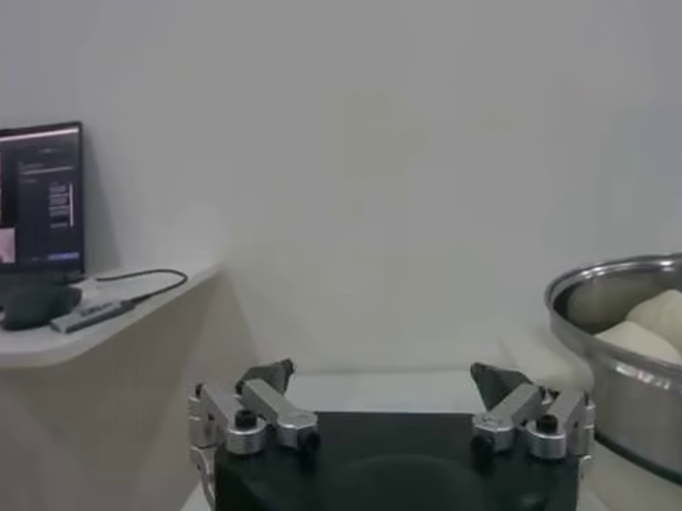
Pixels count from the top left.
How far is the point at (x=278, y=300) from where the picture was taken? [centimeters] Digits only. 75.6
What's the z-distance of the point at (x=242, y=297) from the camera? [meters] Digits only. 0.767
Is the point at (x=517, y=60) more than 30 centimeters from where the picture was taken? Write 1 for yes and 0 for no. 1
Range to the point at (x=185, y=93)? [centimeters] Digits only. 72.7
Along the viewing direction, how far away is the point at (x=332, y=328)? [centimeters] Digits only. 74.6
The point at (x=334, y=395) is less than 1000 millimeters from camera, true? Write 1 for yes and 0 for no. 1
